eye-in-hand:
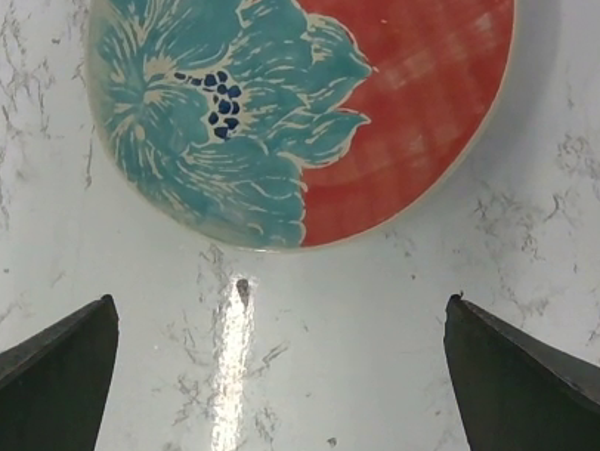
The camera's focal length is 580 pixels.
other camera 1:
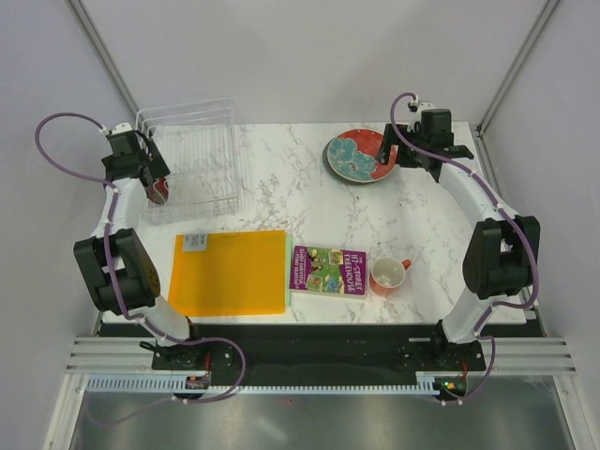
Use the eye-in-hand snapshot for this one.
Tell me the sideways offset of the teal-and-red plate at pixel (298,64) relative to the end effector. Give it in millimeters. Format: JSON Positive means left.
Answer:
{"left_mm": -9}
